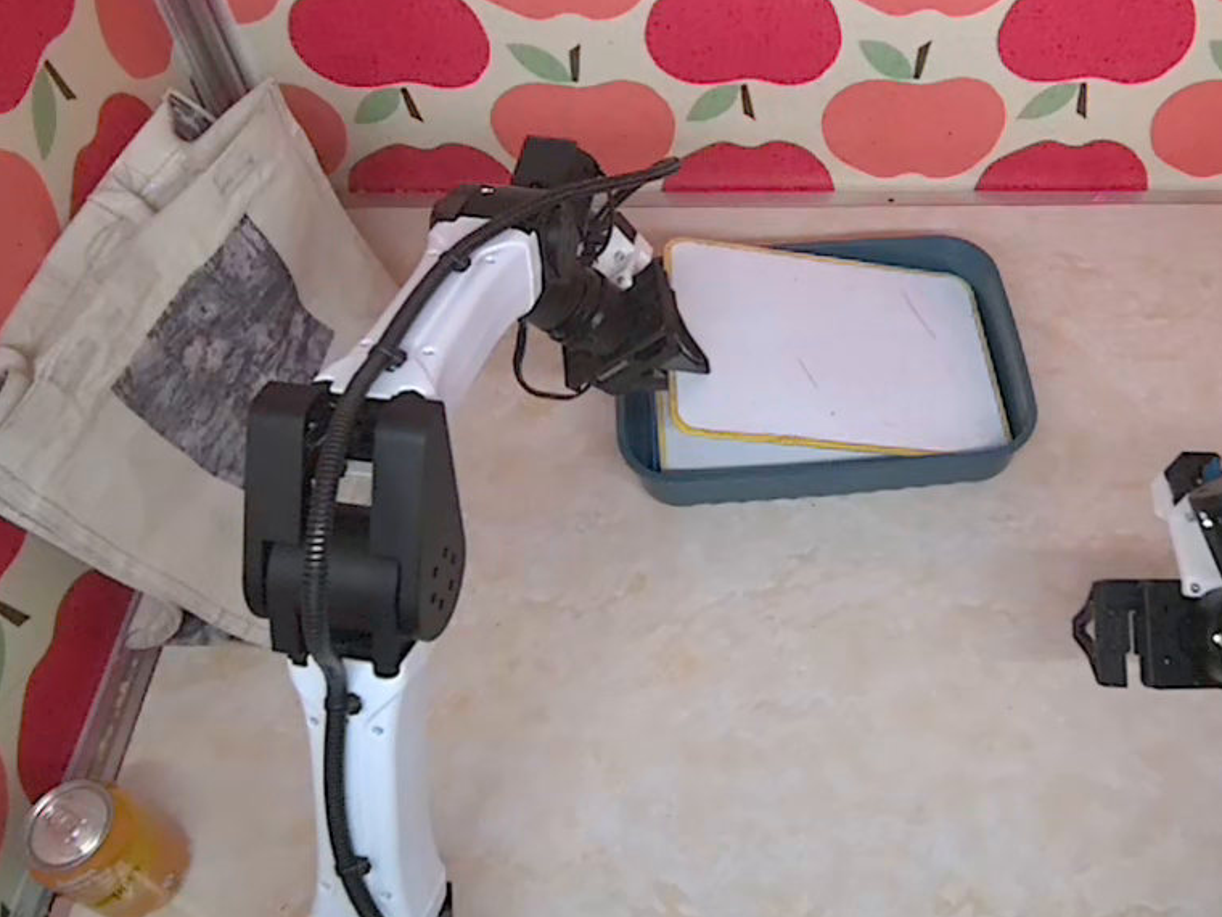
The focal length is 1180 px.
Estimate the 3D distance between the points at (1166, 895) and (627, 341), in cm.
53.9
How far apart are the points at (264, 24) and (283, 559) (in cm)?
70.9
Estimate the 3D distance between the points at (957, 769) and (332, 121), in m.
0.854
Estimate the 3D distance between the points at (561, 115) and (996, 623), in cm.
64.6
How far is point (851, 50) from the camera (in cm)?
114.1
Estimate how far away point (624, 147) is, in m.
1.223
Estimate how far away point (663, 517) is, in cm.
100.2
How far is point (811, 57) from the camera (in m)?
1.144
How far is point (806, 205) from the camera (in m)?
1.240
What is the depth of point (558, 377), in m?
0.903
